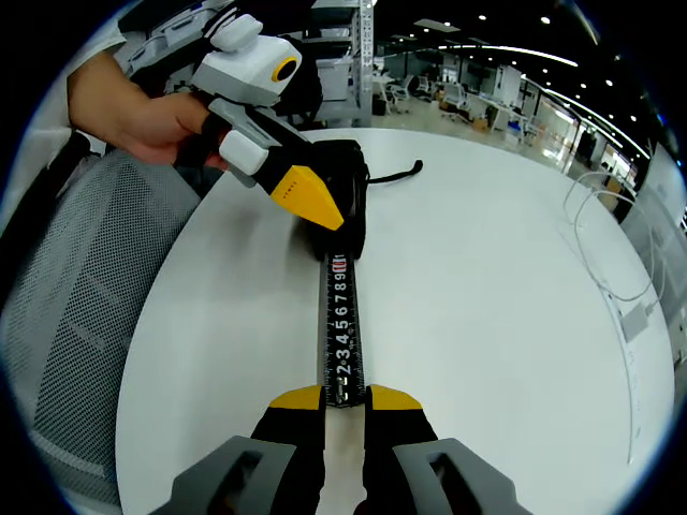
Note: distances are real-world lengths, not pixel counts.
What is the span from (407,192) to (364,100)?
84.3 centimetres

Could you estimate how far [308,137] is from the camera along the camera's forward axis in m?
0.426

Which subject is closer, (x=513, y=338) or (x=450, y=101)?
(x=513, y=338)

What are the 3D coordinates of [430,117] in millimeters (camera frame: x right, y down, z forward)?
(1384, -2574, 2936)

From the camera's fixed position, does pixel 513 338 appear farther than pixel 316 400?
Yes

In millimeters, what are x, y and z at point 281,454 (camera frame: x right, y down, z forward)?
(-19, 53, 49)

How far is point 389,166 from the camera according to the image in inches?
12.40

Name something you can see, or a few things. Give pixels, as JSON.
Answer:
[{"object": "grey mesh chair", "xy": [75, 311]}]

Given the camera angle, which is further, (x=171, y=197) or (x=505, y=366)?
(x=171, y=197)

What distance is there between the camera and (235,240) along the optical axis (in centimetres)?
22.2

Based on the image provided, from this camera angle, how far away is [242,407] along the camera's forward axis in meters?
0.119

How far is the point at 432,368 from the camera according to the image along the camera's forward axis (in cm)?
13.5

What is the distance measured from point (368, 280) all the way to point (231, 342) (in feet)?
0.395

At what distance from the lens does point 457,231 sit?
0.220m

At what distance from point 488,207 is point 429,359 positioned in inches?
8.86

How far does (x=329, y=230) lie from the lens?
0.578 ft

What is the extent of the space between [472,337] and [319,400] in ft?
0.399

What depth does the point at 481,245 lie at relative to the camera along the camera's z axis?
8.12 inches
